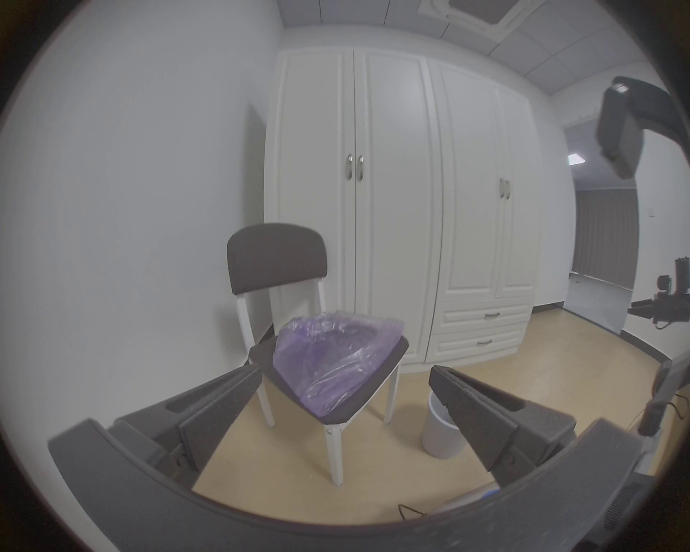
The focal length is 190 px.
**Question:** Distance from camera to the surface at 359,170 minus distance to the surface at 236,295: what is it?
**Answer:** 8.5 inches

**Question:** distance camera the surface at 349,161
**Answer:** 27.5 inches

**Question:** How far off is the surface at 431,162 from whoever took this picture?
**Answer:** 27.7 inches

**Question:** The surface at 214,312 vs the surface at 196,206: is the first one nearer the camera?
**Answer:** no

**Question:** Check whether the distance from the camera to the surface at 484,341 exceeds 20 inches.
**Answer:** yes

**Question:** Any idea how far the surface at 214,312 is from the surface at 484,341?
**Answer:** 56.6 inches

